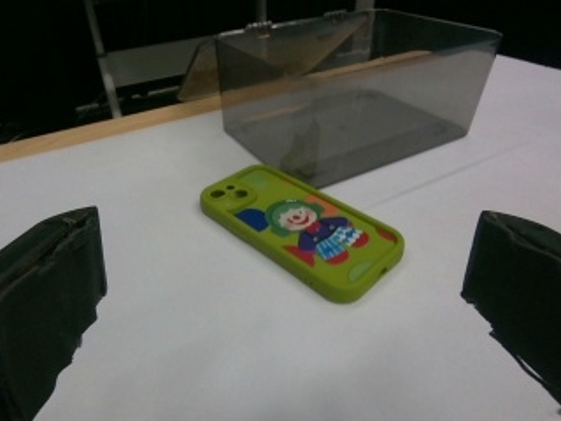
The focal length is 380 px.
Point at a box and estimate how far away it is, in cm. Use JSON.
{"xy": [351, 85], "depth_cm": 28.3}
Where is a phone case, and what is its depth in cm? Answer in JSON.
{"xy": [332, 246], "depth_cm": 25.8}
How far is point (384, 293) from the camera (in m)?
0.24
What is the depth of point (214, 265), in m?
0.26
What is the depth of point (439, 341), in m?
0.21
